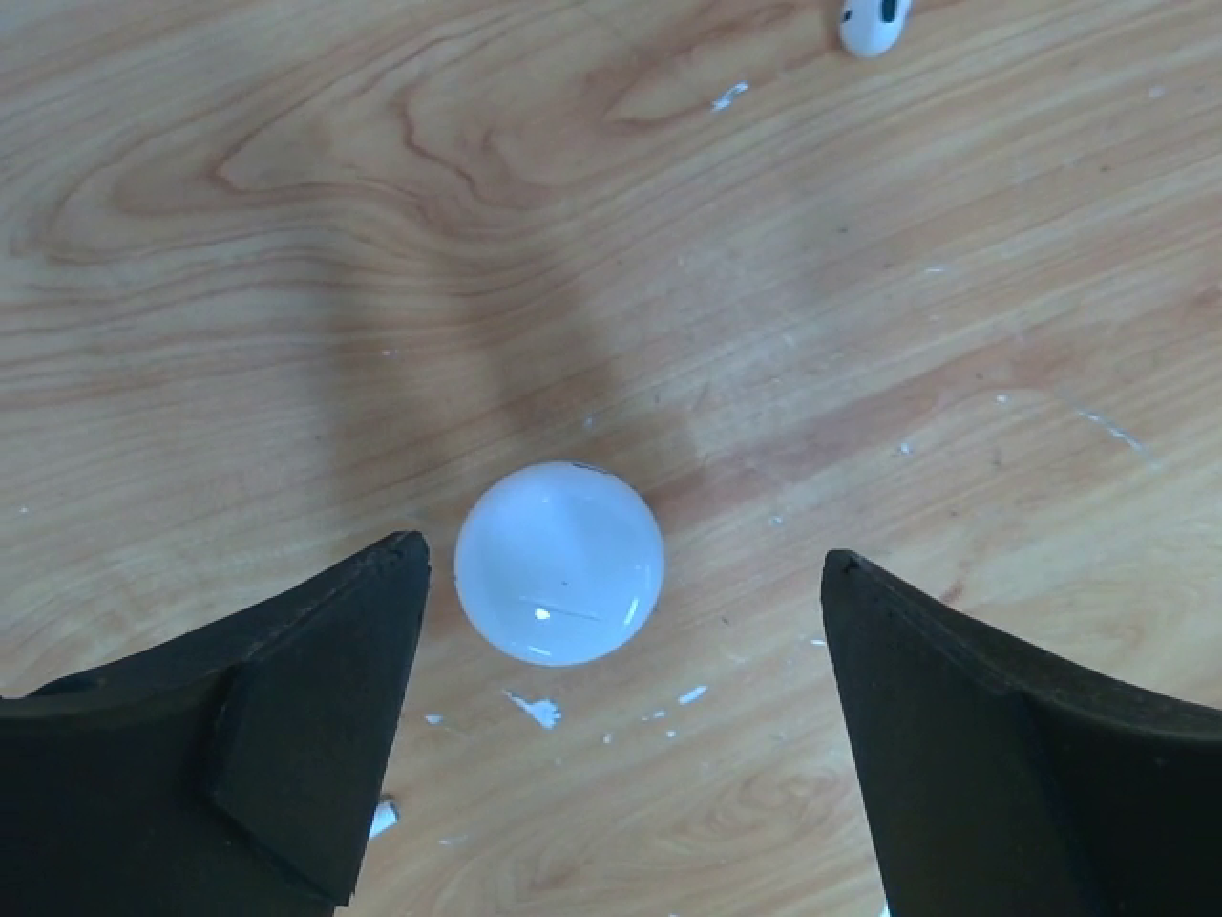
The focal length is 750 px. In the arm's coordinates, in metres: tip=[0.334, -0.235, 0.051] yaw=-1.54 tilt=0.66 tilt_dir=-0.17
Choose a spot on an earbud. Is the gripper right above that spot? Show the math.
Earbud: pixel (871, 37)
Spot straight below the gripper: (607, 528)
Error right in the image ~ 0.056 m
Error up in the image ~ 0.106 m
Image right, in the arm's axes = (cos(yaw), sin(yaw)) = (cos(-1.54), sin(-1.54)) = (0.031, -1.000)
Image up, in the arm's axes = (-sin(yaw), cos(yaw)) = (1.000, 0.031)
Move = error right * image right + error up * image up = 0.056 * (0.031, -1.000) + 0.106 * (1.000, 0.031) = (0.108, -0.053) m
New position = tip + move = (0.334, -0.235) + (0.108, -0.053) = (0.442, -0.288) m
Distance to move = sqrt(0.108**2 + (-0.053)**2) = 0.120 m
Lined up (within 0.02 m)? 0.120 >= 0.02, so no
